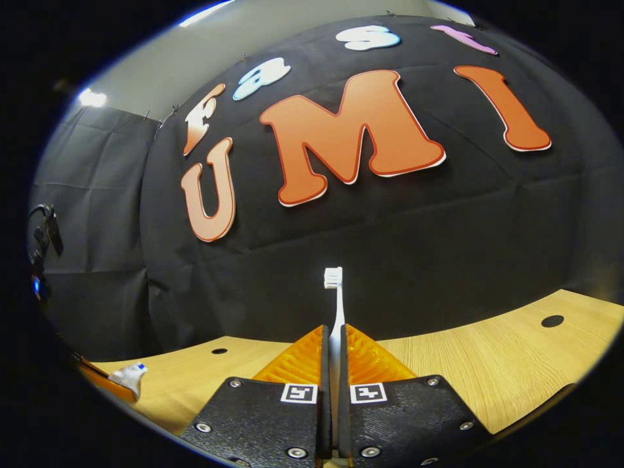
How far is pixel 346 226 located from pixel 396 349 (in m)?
0.288

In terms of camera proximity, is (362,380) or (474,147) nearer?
(362,380)

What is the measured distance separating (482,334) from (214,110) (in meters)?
0.975

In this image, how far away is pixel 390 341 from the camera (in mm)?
352

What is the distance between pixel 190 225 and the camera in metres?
0.604

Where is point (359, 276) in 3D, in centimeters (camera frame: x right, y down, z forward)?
(9.0, 9.3, 38.5)

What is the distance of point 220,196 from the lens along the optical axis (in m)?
0.520

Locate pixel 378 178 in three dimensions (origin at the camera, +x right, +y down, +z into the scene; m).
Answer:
(0.117, -0.114, 0.348)

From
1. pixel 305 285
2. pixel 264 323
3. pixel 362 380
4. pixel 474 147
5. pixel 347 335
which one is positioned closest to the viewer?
pixel 362 380

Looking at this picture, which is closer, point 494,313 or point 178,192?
point 494,313

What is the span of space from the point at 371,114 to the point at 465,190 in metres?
0.239

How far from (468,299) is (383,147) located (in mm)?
362

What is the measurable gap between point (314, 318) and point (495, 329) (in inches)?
15.21

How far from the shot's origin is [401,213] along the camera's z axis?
33.9 centimetres

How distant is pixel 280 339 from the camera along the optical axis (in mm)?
486

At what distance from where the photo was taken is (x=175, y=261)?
0.601m

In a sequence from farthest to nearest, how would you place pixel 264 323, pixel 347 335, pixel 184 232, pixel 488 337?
pixel 184 232 → pixel 264 323 → pixel 488 337 → pixel 347 335

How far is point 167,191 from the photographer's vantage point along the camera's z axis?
617 mm

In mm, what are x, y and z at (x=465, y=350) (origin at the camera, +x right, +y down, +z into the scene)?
(241, 213, 212)

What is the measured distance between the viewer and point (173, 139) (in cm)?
65.0

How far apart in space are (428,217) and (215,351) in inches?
24.96

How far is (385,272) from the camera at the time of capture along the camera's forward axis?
1.185 feet

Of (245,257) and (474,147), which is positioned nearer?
(474,147)
